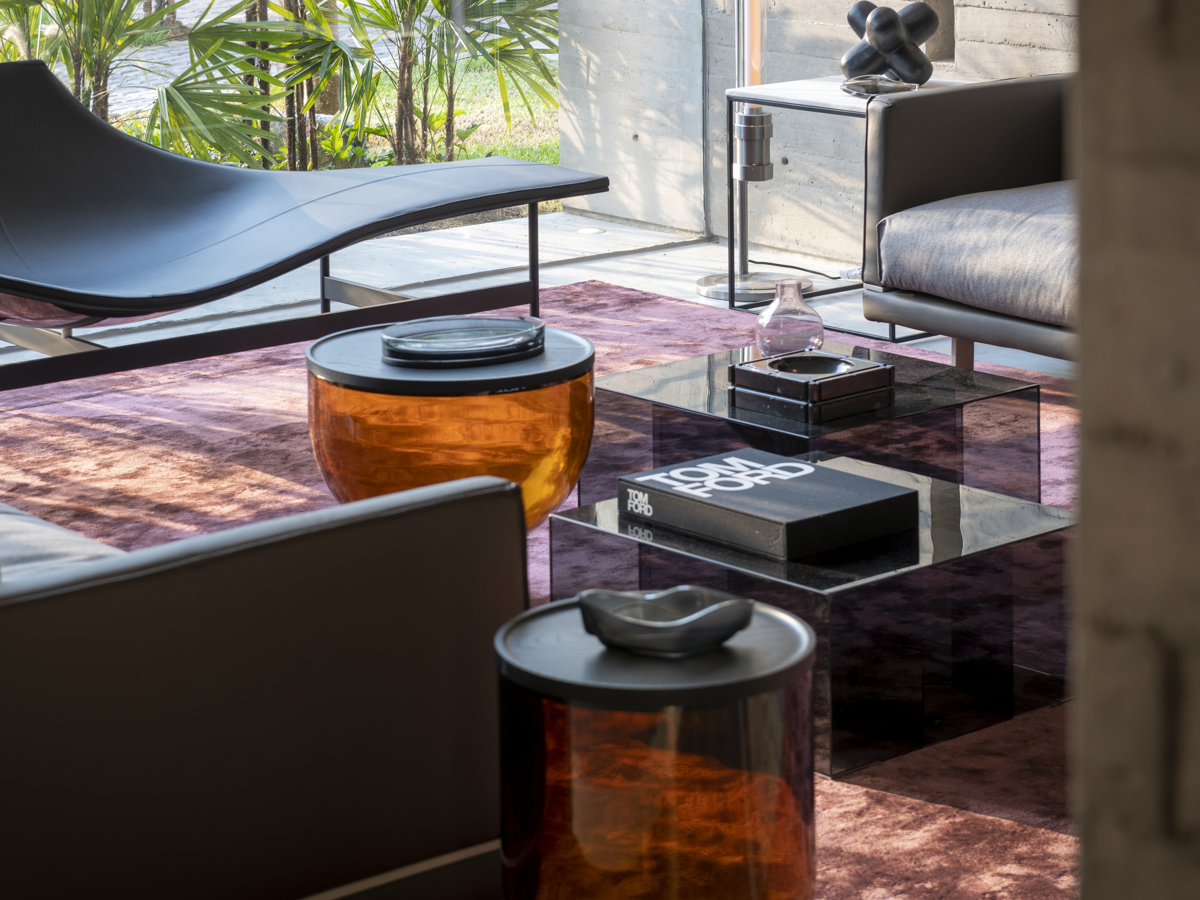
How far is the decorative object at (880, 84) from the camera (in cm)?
794.9
